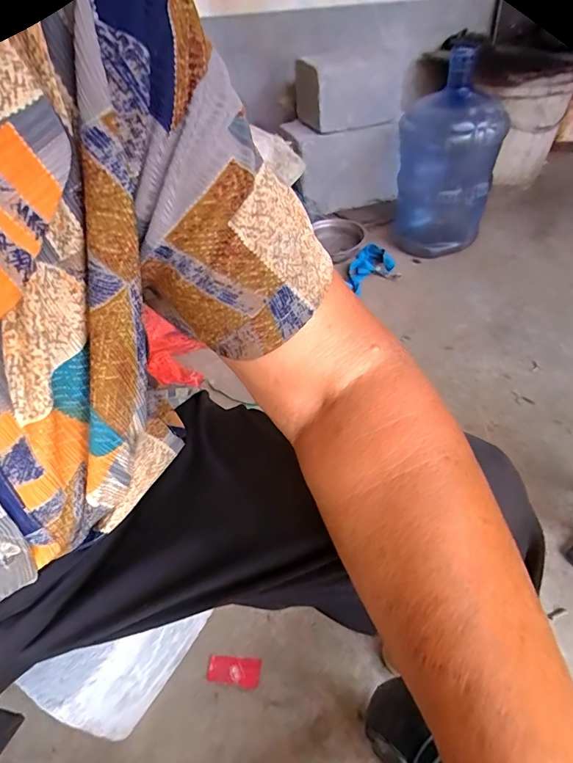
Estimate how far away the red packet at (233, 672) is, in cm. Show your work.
Endpoints: (207, 667), (260, 675)
Actual size ~ 6.6 cm
Size in the image = sqrt((260 - 207)**2 + (675 - 667)**2) = 54 px
Focal length ~ 440 px
Distance from the camera = focal length * actual size / size in the image = 440 * 6.6 / 54 = 53.8 cm
